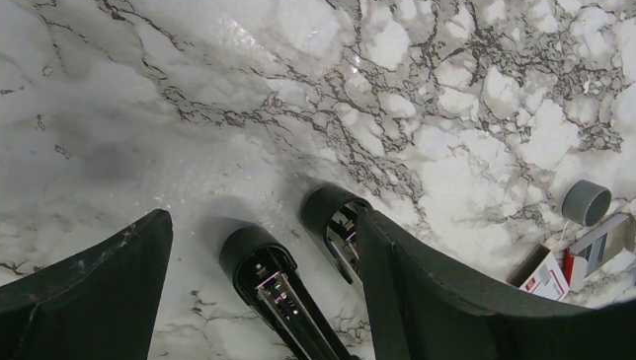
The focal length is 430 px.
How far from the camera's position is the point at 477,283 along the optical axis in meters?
0.09

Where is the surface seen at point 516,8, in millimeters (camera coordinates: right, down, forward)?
(105, -91, 230)

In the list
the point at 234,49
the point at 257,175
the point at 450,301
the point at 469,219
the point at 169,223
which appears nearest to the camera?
the point at 450,301

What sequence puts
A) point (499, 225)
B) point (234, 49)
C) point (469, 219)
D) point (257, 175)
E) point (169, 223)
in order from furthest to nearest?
1. point (499, 225)
2. point (469, 219)
3. point (257, 175)
4. point (234, 49)
5. point (169, 223)

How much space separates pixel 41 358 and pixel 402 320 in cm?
7.1

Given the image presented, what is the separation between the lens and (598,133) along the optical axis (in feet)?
1.06

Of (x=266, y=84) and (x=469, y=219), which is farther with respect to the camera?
(x=469, y=219)

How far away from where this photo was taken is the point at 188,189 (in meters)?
0.17

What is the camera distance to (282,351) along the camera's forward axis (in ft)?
0.79

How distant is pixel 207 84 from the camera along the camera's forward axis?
161 mm

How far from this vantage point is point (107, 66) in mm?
141

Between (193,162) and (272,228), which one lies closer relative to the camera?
(193,162)

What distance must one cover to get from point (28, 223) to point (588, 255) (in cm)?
40.0

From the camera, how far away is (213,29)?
0.506ft

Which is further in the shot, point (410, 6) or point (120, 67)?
point (410, 6)

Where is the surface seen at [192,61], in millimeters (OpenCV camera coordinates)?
(-47, -44, 155)

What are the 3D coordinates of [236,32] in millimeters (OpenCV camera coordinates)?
(-31, -57, 159)

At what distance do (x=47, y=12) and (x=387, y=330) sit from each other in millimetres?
138

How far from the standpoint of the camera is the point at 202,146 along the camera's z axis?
0.17 metres

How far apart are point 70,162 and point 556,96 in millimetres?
278

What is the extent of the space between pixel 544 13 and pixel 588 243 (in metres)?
0.21

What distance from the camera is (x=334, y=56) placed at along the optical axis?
0.18 metres
